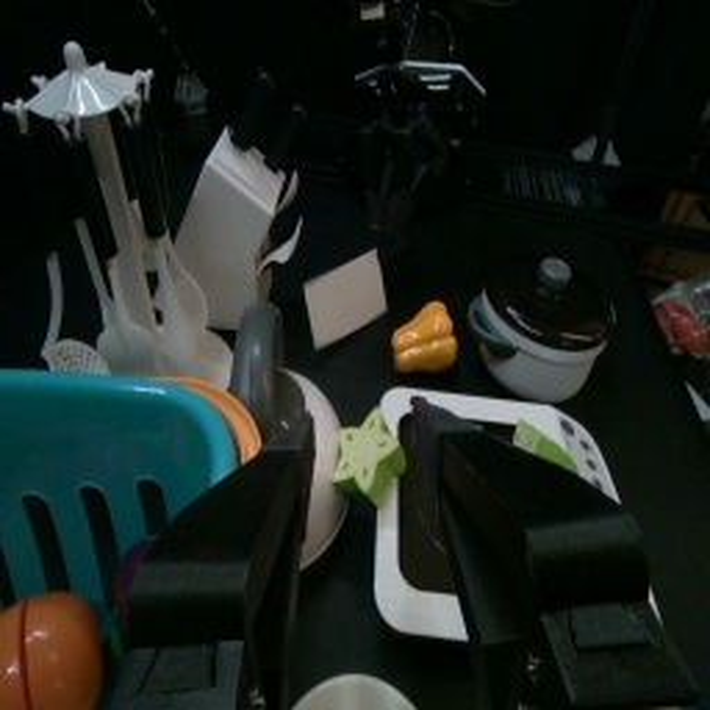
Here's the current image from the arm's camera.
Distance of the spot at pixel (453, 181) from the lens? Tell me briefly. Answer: Looks like 0.790 m.
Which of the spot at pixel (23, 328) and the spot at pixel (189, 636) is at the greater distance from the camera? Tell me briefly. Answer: Farther: the spot at pixel (23, 328)
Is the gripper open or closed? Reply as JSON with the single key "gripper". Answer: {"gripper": "open"}
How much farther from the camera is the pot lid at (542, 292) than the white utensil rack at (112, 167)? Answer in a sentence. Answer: The pot lid at (542, 292) is farther by 0.128 m.
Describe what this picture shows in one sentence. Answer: A black two-fingered gripper reaches over a dark table holding toy kitchen items, including a teal basket, a rack of utensils, a knife block, a lidded pot, a white tray and some toy food.
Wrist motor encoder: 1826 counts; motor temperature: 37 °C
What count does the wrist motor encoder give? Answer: The wrist motor encoder reads 1826 counts.
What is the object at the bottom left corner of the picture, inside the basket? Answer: It is a shiny, rounded orange object with a dark line running down it, like a toy fruit or vegetable.
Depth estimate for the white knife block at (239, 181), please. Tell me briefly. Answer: 0.430 m.
